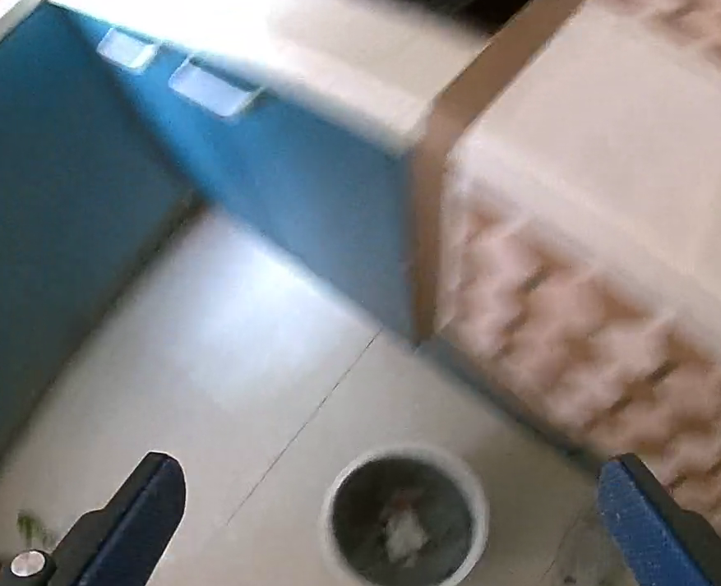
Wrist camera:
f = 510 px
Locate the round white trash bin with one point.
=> (406, 529)
